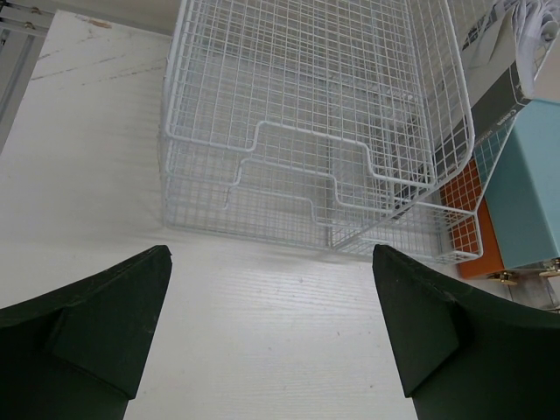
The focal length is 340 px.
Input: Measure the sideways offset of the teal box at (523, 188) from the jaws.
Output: 30.5 cm to the right.
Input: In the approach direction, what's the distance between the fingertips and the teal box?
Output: 20.7 cm.
